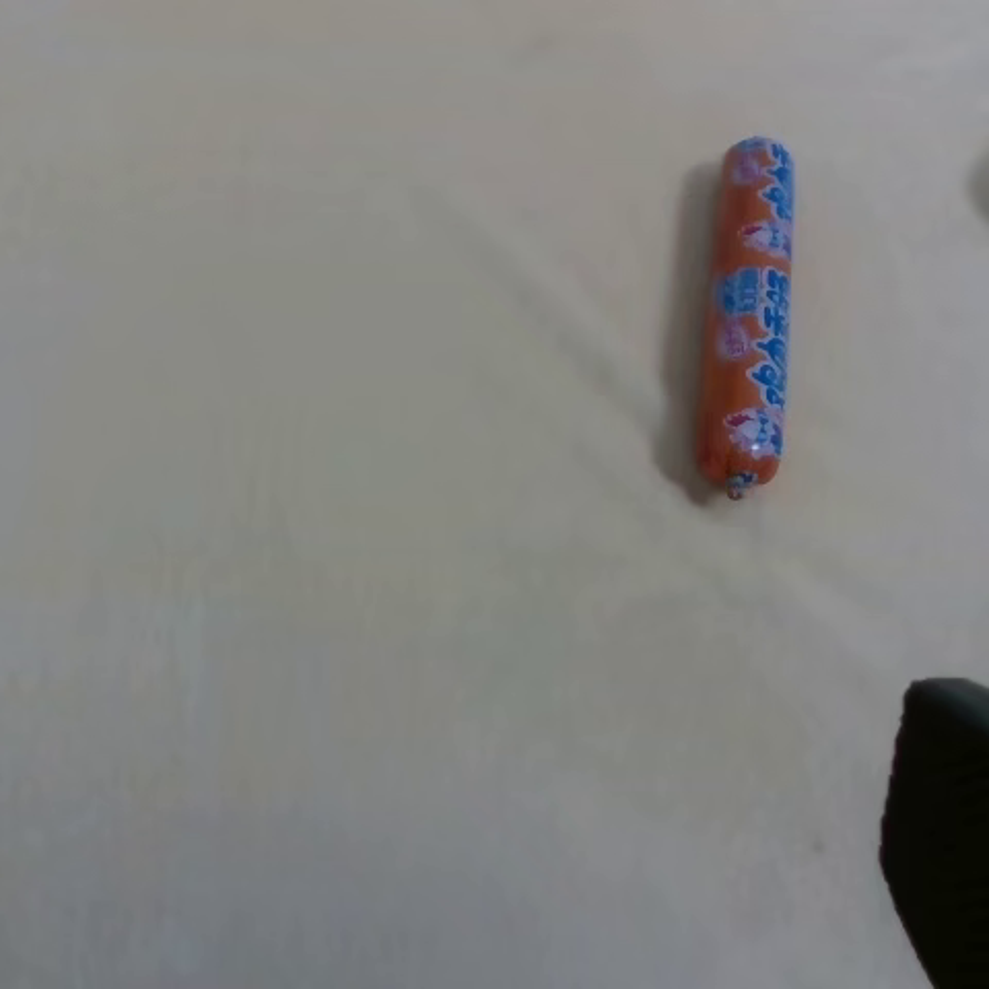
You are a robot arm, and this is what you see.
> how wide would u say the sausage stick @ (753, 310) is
27 mm
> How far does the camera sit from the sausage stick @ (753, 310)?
436 mm
